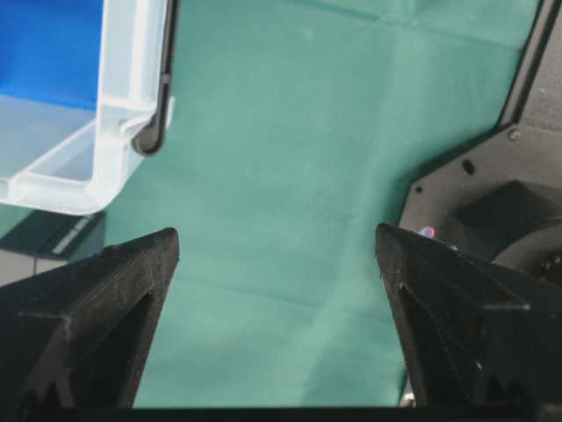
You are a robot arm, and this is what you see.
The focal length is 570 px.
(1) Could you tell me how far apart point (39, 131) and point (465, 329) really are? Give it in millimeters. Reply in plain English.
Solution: distance from point (39, 131) to point (465, 329) is roughly 318 millimeters
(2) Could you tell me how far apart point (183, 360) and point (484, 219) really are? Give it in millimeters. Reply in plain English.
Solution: distance from point (183, 360) to point (484, 219) is roughly 288 millimeters
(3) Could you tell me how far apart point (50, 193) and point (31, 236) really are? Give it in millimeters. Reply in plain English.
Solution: distance from point (50, 193) to point (31, 236) is roughly 137 millimeters
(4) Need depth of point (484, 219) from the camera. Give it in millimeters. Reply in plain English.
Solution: Point (484, 219) appears at a camera distance of 431 millimeters.
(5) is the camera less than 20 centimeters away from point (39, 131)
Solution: no
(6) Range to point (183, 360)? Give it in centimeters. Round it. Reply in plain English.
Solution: The range from the camera to point (183, 360) is 52 centimeters.
